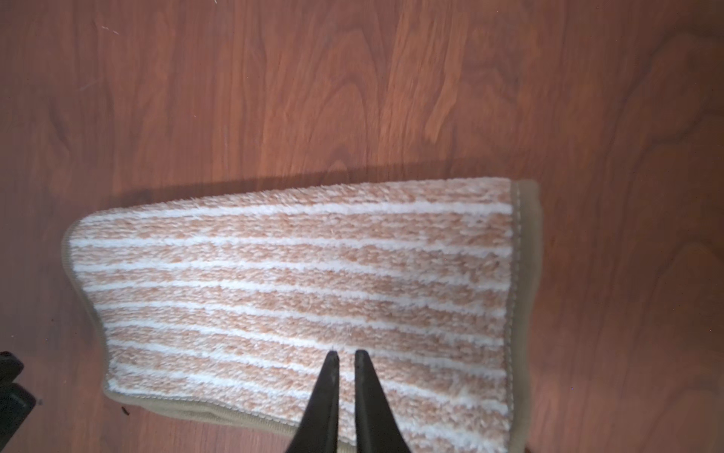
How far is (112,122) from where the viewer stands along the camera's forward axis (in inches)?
7.20

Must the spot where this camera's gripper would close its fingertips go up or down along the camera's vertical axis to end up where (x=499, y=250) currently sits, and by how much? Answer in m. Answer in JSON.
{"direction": "up", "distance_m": 0.040}

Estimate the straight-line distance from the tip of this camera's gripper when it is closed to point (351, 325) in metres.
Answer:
0.033

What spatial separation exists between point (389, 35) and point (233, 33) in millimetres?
98

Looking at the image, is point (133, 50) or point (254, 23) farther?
point (133, 50)

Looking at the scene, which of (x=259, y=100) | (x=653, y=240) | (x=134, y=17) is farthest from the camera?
(x=134, y=17)

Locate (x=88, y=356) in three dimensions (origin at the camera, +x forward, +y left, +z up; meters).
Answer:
(0.187, 0.196, -0.091)

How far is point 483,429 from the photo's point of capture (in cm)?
11.3

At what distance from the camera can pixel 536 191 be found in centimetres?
11.1

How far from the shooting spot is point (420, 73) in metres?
0.125

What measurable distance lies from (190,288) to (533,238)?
183mm

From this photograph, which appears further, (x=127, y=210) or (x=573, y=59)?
(x=127, y=210)

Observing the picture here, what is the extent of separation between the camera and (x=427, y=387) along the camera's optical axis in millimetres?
119

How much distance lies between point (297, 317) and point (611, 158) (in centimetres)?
15.8

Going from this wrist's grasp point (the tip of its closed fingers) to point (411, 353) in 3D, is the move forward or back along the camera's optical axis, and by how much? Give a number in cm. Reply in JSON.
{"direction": "forward", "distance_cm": 2.5}

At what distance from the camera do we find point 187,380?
15.5cm

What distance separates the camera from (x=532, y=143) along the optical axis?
0.112 m

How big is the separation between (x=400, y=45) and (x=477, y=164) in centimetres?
6.8

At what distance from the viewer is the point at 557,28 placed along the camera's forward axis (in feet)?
0.361

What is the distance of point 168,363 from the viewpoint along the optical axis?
0.519ft

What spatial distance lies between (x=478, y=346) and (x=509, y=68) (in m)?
0.118

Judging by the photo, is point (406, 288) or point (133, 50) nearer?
point (406, 288)

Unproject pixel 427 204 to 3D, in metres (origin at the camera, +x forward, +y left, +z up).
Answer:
(0.115, -0.033, 0.009)

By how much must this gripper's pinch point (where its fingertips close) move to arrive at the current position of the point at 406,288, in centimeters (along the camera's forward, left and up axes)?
(2.5, -2.4, 2.2)

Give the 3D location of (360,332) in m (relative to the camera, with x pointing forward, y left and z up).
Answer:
(0.127, -0.003, -0.050)

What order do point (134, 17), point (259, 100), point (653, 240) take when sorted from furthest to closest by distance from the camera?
point (134, 17) → point (259, 100) → point (653, 240)

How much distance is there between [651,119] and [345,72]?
134 millimetres
